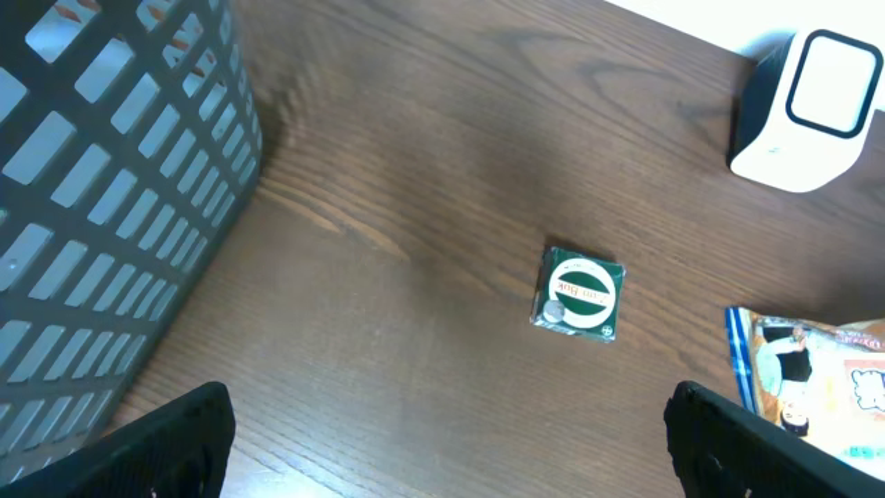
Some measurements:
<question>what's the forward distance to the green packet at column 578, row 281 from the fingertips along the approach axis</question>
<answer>~24.1 centimeters.</answer>
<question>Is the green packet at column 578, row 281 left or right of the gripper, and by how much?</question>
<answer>Right by 10.6 centimeters.</answer>
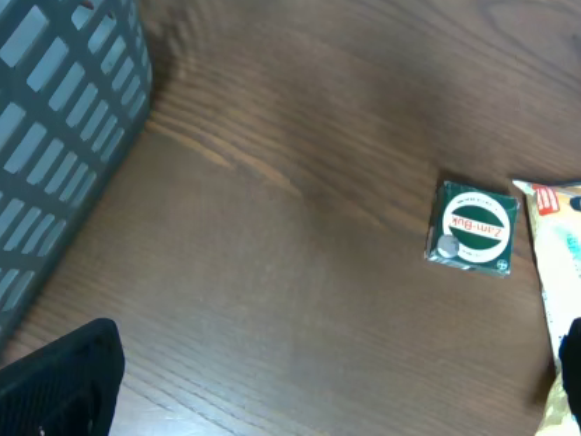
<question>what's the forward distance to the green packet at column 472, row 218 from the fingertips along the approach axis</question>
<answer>~24.0 centimeters.</answer>
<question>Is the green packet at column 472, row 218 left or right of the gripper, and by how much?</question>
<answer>Right by 10.6 centimeters.</answer>
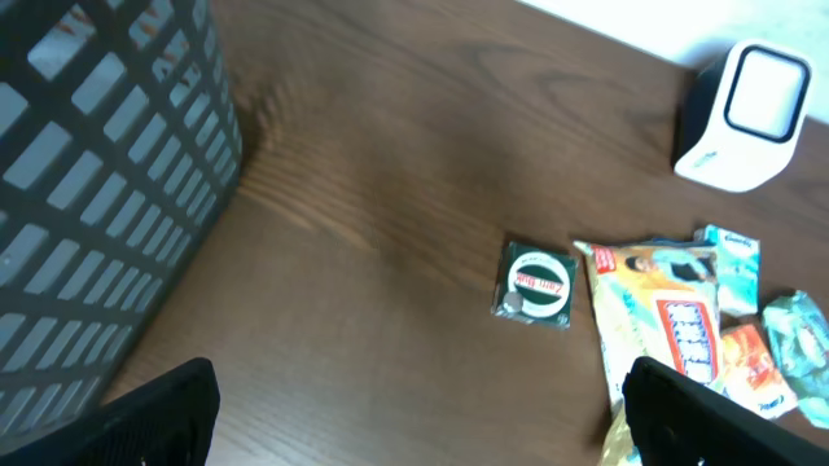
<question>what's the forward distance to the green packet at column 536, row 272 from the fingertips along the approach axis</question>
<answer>~24.0 centimeters.</answer>
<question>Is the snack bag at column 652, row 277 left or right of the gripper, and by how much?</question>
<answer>Right by 19.5 centimeters.</answer>
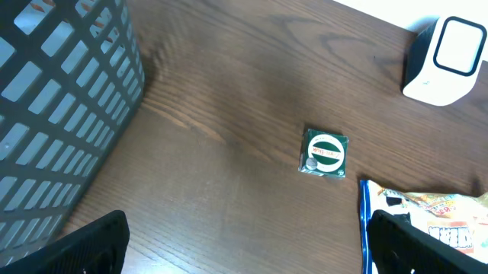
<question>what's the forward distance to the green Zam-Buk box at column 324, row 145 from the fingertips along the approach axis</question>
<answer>~25.3 centimeters.</answer>
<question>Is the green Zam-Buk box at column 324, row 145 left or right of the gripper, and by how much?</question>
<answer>Right by 11.7 centimeters.</answer>
